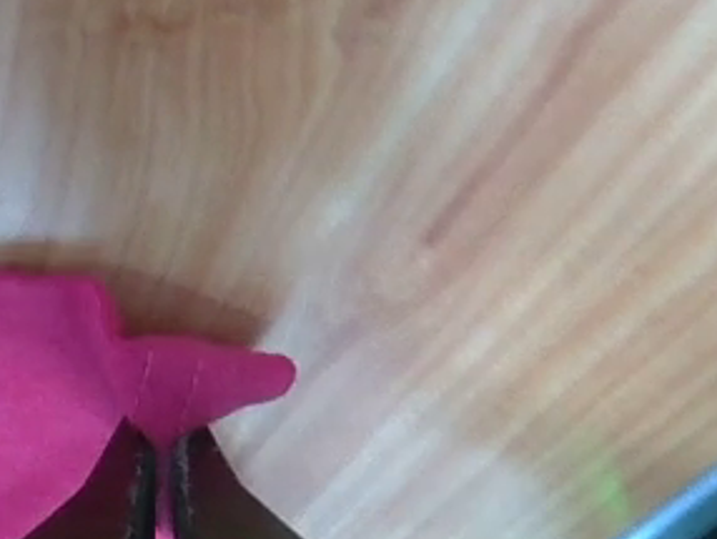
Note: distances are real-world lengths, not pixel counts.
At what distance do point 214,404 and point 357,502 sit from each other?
0.139 ft

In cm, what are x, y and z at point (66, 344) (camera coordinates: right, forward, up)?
(-4.1, 13.3, -1.1)

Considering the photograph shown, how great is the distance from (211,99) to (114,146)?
0.045 ft

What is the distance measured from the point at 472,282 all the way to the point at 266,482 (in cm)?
5.2

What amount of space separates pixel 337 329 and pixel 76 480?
4.9cm

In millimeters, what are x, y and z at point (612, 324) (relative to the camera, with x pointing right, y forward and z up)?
(36, 149, -8)

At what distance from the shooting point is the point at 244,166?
121 millimetres

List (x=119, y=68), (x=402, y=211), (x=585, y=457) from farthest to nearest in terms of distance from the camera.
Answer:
(x=585, y=457)
(x=402, y=211)
(x=119, y=68)

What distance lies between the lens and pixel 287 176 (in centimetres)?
12.4

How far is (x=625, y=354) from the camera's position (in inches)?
6.06

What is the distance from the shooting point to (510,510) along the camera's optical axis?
0.177m

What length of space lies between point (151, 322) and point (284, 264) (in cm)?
2.1

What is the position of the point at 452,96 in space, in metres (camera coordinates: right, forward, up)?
(0.011, 0.120, 0.020)

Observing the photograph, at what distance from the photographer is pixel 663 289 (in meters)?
0.146

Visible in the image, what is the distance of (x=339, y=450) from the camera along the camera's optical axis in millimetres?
160

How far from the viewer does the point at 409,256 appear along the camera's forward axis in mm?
135

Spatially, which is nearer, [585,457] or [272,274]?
[272,274]

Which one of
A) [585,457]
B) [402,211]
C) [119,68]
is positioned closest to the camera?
[119,68]

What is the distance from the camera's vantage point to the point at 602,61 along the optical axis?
0.120m

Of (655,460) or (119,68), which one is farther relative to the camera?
(655,460)

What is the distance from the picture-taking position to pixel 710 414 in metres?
0.166

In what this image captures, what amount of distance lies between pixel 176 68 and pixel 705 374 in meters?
0.096

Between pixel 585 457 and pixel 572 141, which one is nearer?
pixel 572 141
